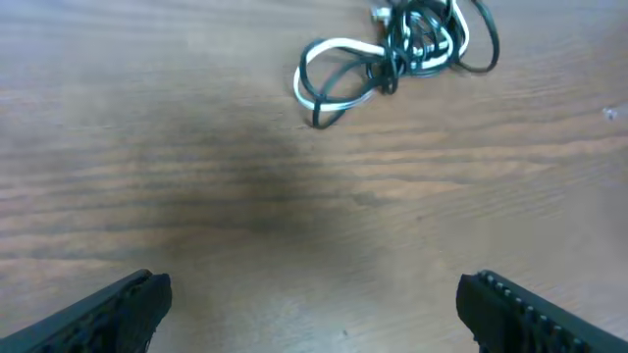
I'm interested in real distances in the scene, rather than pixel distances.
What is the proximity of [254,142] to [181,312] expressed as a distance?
128mm

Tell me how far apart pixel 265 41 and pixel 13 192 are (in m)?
0.219

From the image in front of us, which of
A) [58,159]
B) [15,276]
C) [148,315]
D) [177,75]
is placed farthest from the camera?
[177,75]

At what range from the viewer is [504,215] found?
266 millimetres

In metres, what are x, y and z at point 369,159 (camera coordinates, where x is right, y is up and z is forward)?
(0.044, 0.014, 0.263)

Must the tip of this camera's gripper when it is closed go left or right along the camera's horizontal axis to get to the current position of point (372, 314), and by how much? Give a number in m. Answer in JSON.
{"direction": "right", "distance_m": 0.039}

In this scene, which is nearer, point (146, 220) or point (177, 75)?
point (146, 220)

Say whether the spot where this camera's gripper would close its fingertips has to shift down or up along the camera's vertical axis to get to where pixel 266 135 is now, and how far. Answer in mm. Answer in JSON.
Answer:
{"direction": "up", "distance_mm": 66}

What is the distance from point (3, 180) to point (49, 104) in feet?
0.203

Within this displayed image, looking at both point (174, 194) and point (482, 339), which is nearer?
point (482, 339)

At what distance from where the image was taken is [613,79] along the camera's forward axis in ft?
1.212

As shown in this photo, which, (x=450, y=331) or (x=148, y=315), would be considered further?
(x=450, y=331)

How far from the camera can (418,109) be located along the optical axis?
294mm

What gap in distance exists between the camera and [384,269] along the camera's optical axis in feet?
0.747

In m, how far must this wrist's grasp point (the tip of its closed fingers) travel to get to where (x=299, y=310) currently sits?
0.124

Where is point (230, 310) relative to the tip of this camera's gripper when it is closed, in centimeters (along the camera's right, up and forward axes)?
(-5.3, -5.0, 10.4)

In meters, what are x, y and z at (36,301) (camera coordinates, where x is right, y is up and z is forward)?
(-0.161, -0.072, 0.182)

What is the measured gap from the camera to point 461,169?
276mm

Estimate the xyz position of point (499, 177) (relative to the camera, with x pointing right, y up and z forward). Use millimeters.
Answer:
(163, -1, 281)

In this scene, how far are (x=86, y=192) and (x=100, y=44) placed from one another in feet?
0.429

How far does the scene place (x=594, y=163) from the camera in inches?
12.19

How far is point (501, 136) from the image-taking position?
301 mm

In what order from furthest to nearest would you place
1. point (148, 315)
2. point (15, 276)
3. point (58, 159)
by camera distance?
point (58, 159)
point (15, 276)
point (148, 315)

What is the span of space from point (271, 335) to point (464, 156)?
0.708 feet

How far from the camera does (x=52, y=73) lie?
0.790ft

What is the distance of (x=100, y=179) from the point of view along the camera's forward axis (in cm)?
21.6

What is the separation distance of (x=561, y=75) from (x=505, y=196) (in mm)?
190
